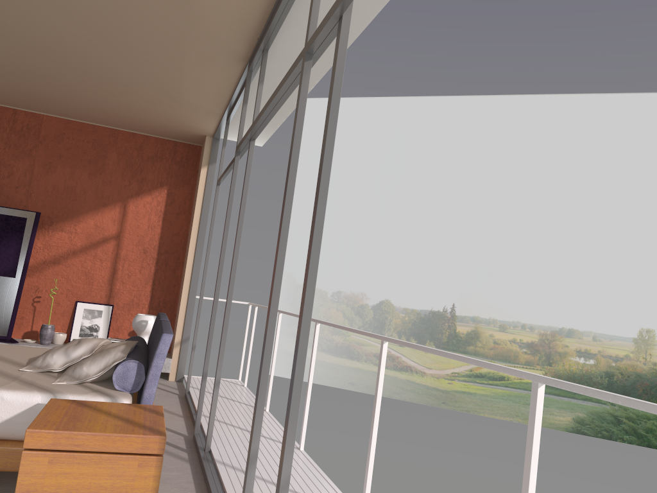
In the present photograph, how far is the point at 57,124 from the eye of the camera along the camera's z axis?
291 inches

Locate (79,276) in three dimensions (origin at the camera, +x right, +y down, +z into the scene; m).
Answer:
(-3.23, 0.39, 7.38)

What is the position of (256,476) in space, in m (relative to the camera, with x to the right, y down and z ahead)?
(-0.46, 1.47, 3.63)

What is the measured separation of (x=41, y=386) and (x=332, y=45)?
3.05 metres

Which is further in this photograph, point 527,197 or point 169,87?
point 527,197

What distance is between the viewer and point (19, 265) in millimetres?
6790

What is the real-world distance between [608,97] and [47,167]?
20.6 meters

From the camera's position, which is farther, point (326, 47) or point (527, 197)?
point (527, 197)

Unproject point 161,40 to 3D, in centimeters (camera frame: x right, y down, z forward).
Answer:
(-136, -168, 464)

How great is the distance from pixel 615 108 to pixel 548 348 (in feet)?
30.8

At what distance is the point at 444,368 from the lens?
22414mm

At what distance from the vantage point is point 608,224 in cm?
2095

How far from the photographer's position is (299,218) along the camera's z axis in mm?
25656

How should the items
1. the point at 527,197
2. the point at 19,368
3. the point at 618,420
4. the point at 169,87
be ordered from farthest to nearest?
1. the point at 527,197
2. the point at 618,420
3. the point at 169,87
4. the point at 19,368

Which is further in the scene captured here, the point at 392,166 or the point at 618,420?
the point at 392,166

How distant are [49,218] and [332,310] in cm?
1786

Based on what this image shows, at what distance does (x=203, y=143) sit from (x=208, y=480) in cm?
529

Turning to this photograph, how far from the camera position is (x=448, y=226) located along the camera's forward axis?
23.1 m

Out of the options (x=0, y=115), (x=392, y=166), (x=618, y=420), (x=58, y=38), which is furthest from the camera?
(x=392, y=166)

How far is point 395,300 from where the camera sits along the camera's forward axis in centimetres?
2351

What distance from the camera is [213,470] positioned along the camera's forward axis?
3706 millimetres

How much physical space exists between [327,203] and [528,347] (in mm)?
10236

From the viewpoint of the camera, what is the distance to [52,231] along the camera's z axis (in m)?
7.31
